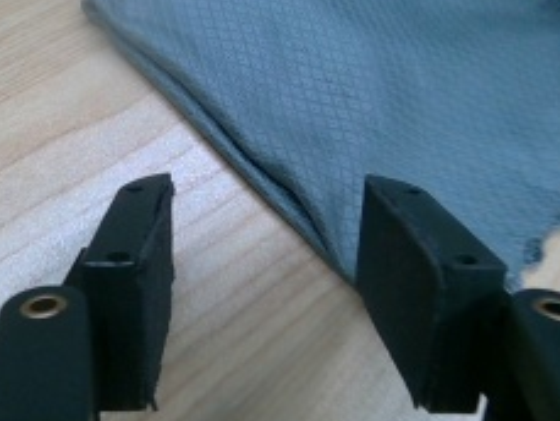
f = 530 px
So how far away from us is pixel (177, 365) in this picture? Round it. About 10 cm.
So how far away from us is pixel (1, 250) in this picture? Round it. About 11 cm.
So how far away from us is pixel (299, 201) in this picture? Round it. About 12 cm.
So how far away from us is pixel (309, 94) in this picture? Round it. About 13 cm.
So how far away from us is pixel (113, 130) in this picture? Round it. About 12 cm.
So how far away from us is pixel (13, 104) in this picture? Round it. About 12 cm.
